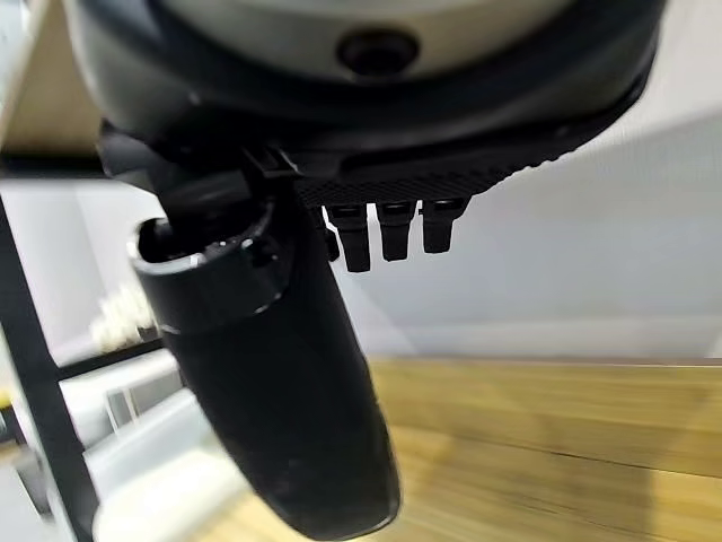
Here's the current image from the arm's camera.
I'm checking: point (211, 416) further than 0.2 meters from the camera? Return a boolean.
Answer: False
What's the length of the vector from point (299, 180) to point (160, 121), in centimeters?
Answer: 2.3
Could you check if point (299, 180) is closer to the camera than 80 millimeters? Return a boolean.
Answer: True
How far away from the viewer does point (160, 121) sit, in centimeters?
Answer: 4.9
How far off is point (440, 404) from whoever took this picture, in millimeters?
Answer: 330
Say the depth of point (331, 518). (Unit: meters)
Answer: 0.091
